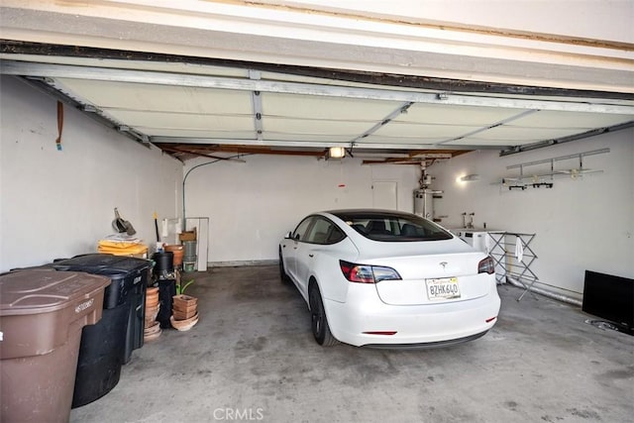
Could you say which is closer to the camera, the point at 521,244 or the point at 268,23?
the point at 268,23

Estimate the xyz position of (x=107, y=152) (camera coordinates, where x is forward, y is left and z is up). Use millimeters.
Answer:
(3295, 2526, 717)

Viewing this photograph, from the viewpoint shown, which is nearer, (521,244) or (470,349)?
(470,349)

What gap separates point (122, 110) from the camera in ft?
8.80

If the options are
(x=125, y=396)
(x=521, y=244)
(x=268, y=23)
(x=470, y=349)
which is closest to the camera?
(x=268, y=23)

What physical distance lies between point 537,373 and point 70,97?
15.0 feet

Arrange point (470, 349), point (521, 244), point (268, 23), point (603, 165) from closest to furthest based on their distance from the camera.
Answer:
1. point (268, 23)
2. point (470, 349)
3. point (603, 165)
4. point (521, 244)

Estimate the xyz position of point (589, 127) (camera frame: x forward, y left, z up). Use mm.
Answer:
(3408, -3404, 1050)

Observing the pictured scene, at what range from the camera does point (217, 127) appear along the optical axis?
10.8 ft

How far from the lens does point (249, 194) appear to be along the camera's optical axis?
6730 millimetres

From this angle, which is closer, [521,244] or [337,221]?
[337,221]

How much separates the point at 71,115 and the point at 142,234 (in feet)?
6.26

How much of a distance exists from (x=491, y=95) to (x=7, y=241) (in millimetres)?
3953

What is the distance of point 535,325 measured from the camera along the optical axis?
314 centimetres

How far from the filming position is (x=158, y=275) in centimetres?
324

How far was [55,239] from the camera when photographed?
8.05ft

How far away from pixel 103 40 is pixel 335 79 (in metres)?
1.39

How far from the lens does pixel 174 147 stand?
5277 mm

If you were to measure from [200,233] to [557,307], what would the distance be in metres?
6.51

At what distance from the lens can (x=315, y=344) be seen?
268 centimetres

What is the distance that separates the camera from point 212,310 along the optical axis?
363 cm

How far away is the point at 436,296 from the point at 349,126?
6.90ft

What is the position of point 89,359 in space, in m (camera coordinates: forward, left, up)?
(1.86, 1.55, -1.01)
